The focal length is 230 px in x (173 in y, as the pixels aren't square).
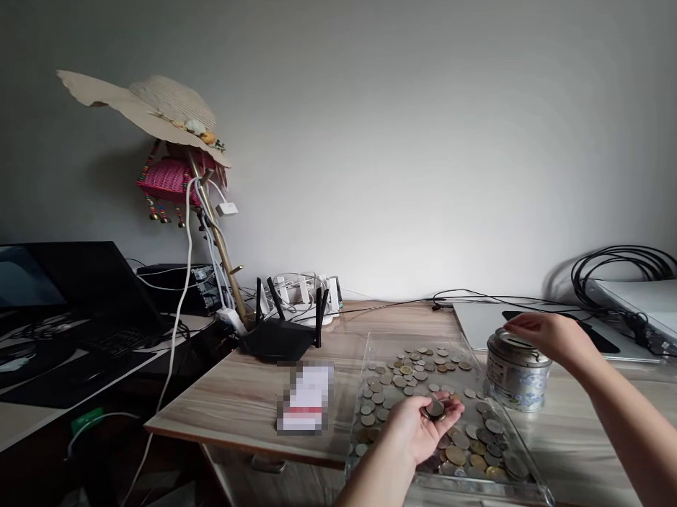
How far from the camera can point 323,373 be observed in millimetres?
523

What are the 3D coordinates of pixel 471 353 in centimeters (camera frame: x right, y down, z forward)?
(31.9, 32.0, 51.6)

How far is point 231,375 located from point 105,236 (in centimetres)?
128.8

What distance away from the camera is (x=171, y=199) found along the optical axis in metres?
0.80

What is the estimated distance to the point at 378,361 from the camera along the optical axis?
1.761 ft

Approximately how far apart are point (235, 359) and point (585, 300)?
1.09 m

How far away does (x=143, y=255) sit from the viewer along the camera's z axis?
1242mm

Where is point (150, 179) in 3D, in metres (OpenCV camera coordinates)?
(-0.561, -0.297, 0.729)

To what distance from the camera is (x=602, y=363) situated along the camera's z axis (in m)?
0.25

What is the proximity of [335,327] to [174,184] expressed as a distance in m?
0.80

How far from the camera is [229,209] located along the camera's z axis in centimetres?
78.8

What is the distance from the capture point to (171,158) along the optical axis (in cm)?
77.9

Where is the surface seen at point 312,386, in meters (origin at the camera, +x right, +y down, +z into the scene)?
(-0.051, 0.362, 0.471)

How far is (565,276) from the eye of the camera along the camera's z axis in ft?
2.37

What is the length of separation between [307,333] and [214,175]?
82.9cm

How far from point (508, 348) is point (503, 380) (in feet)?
0.28

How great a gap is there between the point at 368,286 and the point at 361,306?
0.16 meters

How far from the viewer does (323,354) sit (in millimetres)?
592
